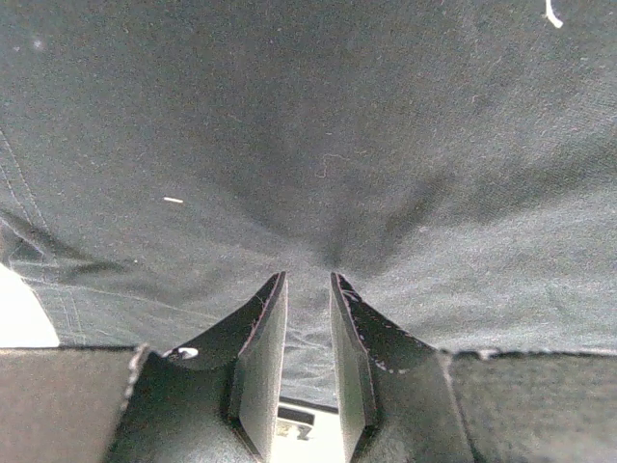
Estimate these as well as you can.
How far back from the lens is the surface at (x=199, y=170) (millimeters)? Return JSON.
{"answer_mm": 128}
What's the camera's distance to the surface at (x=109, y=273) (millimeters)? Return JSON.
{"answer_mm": 196}
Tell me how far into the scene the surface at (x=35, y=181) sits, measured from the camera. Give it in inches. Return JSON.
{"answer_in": 5.8}
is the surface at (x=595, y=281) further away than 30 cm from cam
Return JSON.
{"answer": false}
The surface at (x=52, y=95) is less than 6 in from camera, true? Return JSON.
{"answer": true}
